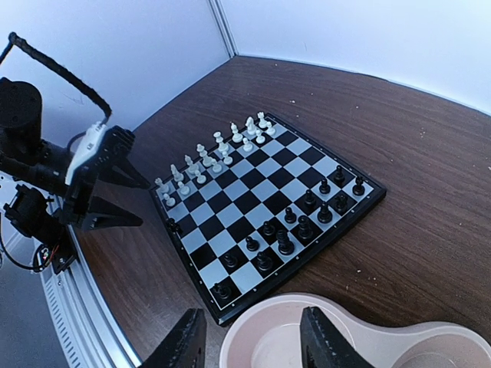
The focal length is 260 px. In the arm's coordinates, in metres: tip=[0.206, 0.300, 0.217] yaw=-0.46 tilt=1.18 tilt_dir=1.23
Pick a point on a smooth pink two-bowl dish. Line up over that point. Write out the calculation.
Smooth pink two-bowl dish: at (263, 339)
Spot straight below the gripper: (305, 355)
Error right in the image ~ -0.043 m
Error up in the image ~ 0.021 m
Image right, in the arm's axes = (cos(yaw), sin(yaw)) = (cos(-0.46), sin(-0.46)) = (0.896, -0.444)
Image up, in the arm's axes = (-sin(yaw), cos(yaw)) = (0.444, 0.896)
Move = error right * image right + error up * image up = -0.043 * (0.896, -0.444) + 0.021 * (0.444, 0.896) = (-0.029, 0.038) m
Goal = tip + move = (0.206, 0.300) + (-0.029, 0.038) = (0.177, 0.338) m
Distance to move = sqrt((-0.029)**2 + 0.038**2) = 0.048 m
Lined up before moving (within 0.02 m)? 0.048 >= 0.02, so no
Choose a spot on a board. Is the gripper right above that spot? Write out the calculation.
Board: at (210, 221)
Spot straight below the gripper: (305, 355)
Error right in the image ~ -0.115 m
Error up in the image ~ 0.189 m
Image right, in the arm's axes = (cos(yaw), sin(yaw)) = (cos(-0.46), sin(-0.46)) = (0.896, -0.444)
Image up, in the arm's axes = (-sin(yaw), cos(yaw)) = (0.444, 0.896)
Move = error right * image right + error up * image up = -0.115 * (0.896, -0.444) + 0.189 * (0.444, 0.896) = (-0.019, 0.220) m
Goal = tip + move = (0.206, 0.300) + (-0.019, 0.220) = (0.187, 0.520) m
Distance to move = sqrt((-0.019)**2 + 0.220**2) = 0.221 m
Lined up (within 0.02 m)? 0.221 >= 0.02, so no
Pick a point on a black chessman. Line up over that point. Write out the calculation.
Black chessman: at (285, 245)
Spot straight below the gripper: (305, 355)
Error right in the image ~ -0.007 m
Error up in the image ~ 0.125 m
Image right, in the arm's axes = (cos(yaw), sin(yaw)) = (cos(-0.46), sin(-0.46)) = (0.896, -0.444)
Image up, in the arm's axes = (-sin(yaw), cos(yaw)) = (0.444, 0.896)
Move = error right * image right + error up * image up = -0.007 * (0.896, -0.444) + 0.125 * (0.444, 0.896) = (0.049, 0.115) m
Goal = tip + move = (0.206, 0.300) + (0.049, 0.115) = (0.255, 0.415) m
Distance to move = sqrt(0.049**2 + 0.115**2) = 0.125 m
Lined up before moving (within 0.02 m)? 0.125 >= 0.02, so no
